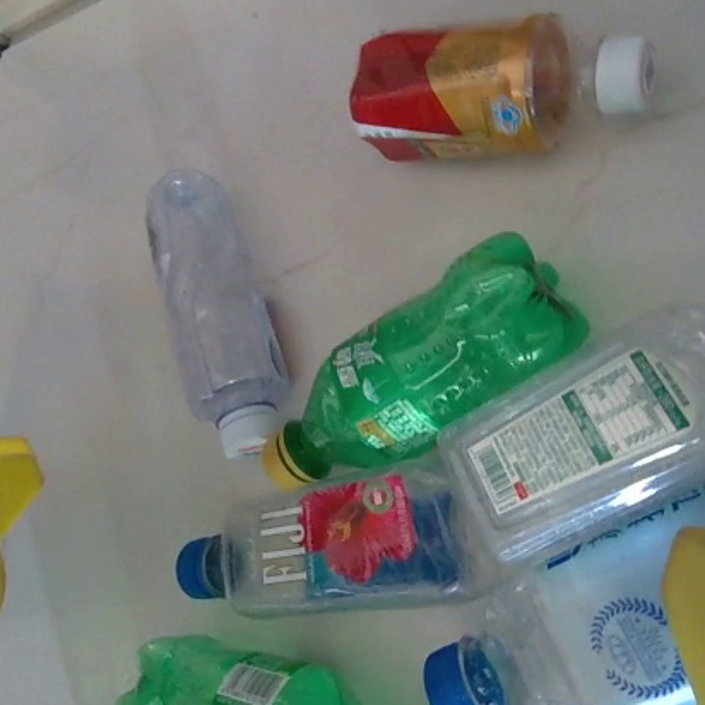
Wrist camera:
If this photo were rotated 90 degrees clockwise, would the white-labelled bottle seen at (233,370) end up below or above the white cap seen at (622,79)?
Answer: above
To push the green bottle seen at (491,325) away from the white-labelled bottle seen at (233,370), should I put my hand on the left or right side of the green bottle seen at (491,325), as seen from the camera?
Answer: left
Which of the white-labelled bottle seen at (233,370) or the white cap seen at (622,79) would throw a shadow covering more area if both stood equally far from a single light?
Answer: the white-labelled bottle
Scanning the picture right to left like Arabic text, which would you reach first, the white cap seen at (622,79) or the green bottle seen at (491,325)?
Answer: the white cap
After setting the jaws for the white-labelled bottle seen at (233,370) and then reaching for the white cap seen at (622,79), is the jaw gap too narrow or too wide?
Answer: too wide
